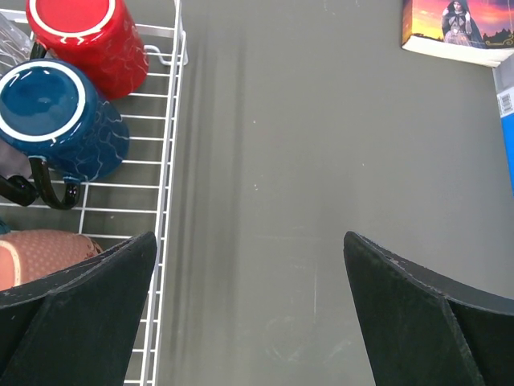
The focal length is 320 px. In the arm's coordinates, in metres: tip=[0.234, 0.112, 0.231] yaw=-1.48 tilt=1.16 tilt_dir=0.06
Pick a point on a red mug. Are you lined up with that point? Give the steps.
Red mug: pixel (91, 34)
Spot straight below the gripper: (237, 268)
Offset right in the image ~ -0.131 m
Offset up in the image ~ 0.184 m
Image right, in the arm's axes = (cos(yaw), sin(yaw)) = (cos(-1.48), sin(-1.48)) = (0.091, -0.996)
Image up, in the arm's axes = (-sin(yaw), cos(yaw)) = (0.996, 0.091)
Move = offset right * image right + offset up * image up = -0.131 * (0.091, -0.996) + 0.184 * (0.996, 0.091) = (0.171, 0.147) m
Goal = tip + move = (0.234, 0.112) + (0.171, 0.147) = (0.405, 0.259) m
Length of the move = sqrt(0.171**2 + 0.147**2) = 0.225 m
Lined up (within 0.02 m)? 0.225 >= 0.02, so no
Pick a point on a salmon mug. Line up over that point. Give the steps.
Salmon mug: pixel (33, 255)
Spot straight below the gripper: (237, 268)
Offset right in the image ~ -0.145 m
Offset up in the image ~ -0.002 m
Image right, in the arm's axes = (cos(yaw), sin(yaw)) = (cos(-1.48), sin(-1.48)) = (0.091, -0.996)
Image up, in the arm's axes = (-sin(yaw), cos(yaw)) = (0.996, 0.091)
Move = offset right * image right + offset up * image up = -0.145 * (0.091, -0.996) + (-0.002) * (0.996, 0.091) = (-0.015, 0.144) m
Goal = tip + move = (0.234, 0.112) + (-0.015, 0.144) = (0.219, 0.256) m
Length of the move = sqrt((-0.015)**2 + 0.144**2) = 0.145 m
Lined up to begin with (within 0.02 m)? 0.145 >= 0.02, so no
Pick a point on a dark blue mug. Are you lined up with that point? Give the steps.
Dark blue mug: pixel (56, 118)
Spot straight below the gripper: (237, 268)
Offset right in the image ~ -0.148 m
Offset up in the image ~ 0.105 m
Image right, in the arm's axes = (cos(yaw), sin(yaw)) = (cos(-1.48), sin(-1.48)) = (0.091, -0.996)
Image up, in the arm's axes = (-sin(yaw), cos(yaw)) = (0.996, 0.091)
Move = offset right * image right + offset up * image up = -0.148 * (0.091, -0.996) + 0.105 * (0.996, 0.091) = (0.091, 0.157) m
Goal = tip + move = (0.234, 0.112) + (0.091, 0.157) = (0.325, 0.269) m
Length of the move = sqrt(0.091**2 + 0.157**2) = 0.181 m
Lined up (within 0.02 m)? 0.181 >= 0.02, so no
